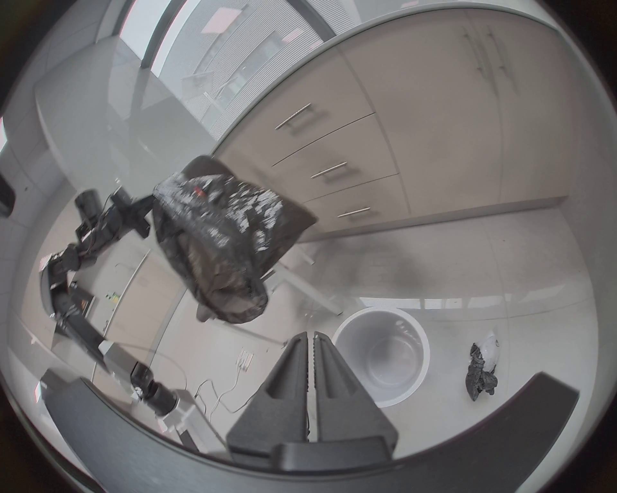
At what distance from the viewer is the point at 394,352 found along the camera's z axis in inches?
18.22

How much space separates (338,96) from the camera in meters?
0.370

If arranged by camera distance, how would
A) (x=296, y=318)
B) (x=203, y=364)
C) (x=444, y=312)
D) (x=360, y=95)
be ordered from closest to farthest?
(x=360, y=95), (x=444, y=312), (x=296, y=318), (x=203, y=364)

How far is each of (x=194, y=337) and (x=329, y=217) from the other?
5.006 ft

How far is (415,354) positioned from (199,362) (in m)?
1.409

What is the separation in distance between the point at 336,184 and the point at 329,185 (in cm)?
3.4

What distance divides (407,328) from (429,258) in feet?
1.247

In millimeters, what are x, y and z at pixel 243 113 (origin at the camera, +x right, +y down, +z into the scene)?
(-230, -477, 474)

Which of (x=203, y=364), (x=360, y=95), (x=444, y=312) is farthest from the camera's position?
(x=203, y=364)

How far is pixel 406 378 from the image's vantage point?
38.6 cm

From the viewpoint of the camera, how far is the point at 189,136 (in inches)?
39.95

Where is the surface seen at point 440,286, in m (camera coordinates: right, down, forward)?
(0.487, 0.149, 0.505)

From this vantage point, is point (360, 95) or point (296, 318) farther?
point (296, 318)

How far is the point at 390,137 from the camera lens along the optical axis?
422mm

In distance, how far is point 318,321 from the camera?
0.725 meters

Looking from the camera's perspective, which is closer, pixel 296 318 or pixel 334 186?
pixel 334 186

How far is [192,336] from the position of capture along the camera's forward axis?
4.066ft

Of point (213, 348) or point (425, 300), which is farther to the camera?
point (213, 348)

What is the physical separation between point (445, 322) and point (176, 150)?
183.5 cm

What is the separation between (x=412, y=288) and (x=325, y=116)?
0.678m

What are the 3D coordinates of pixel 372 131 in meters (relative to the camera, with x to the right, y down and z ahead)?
(0.197, -0.351, 0.426)

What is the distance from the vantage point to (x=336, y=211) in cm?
76.5

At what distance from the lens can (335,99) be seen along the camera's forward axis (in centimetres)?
38.1
